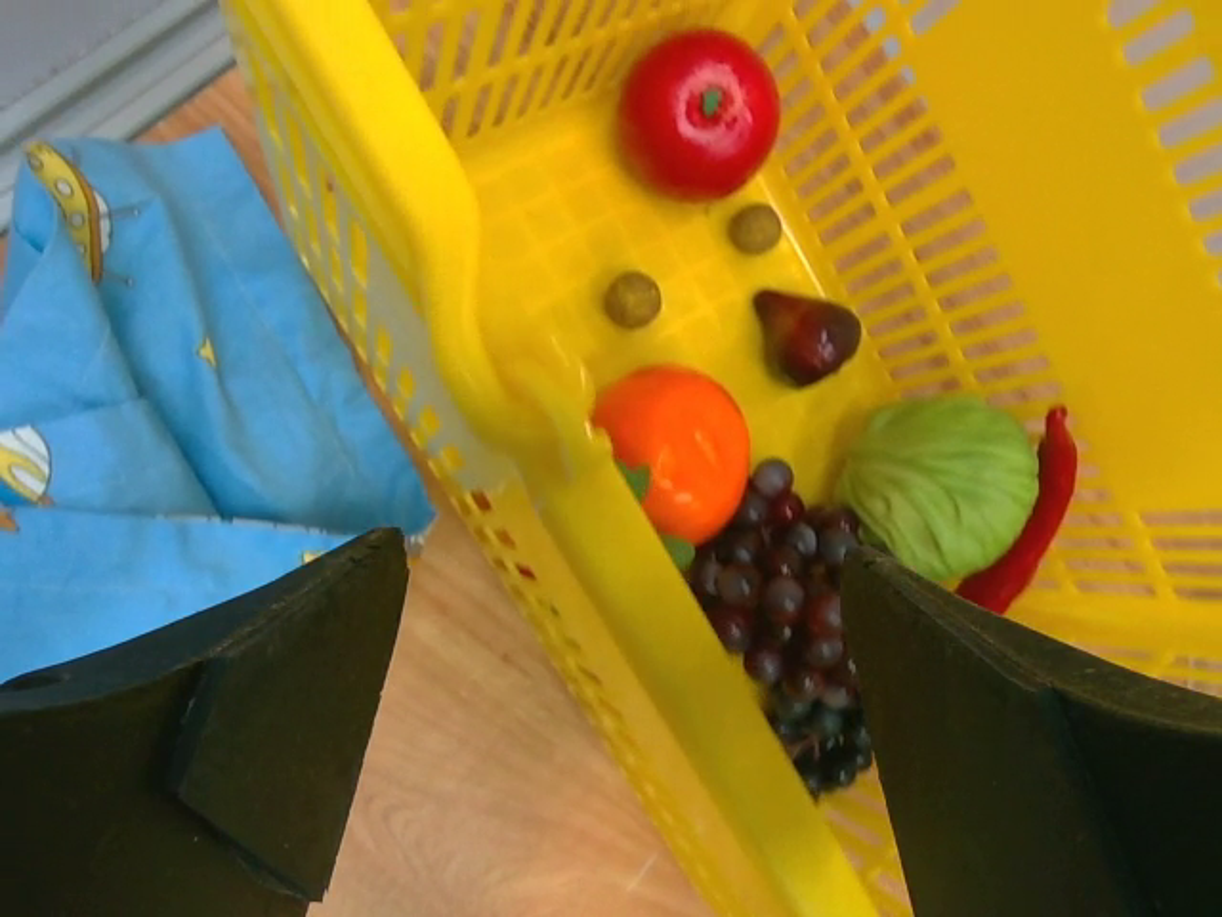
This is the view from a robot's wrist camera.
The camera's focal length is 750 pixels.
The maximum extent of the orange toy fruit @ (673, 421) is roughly 7.8 cm.
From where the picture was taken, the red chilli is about 41.6 cm away.
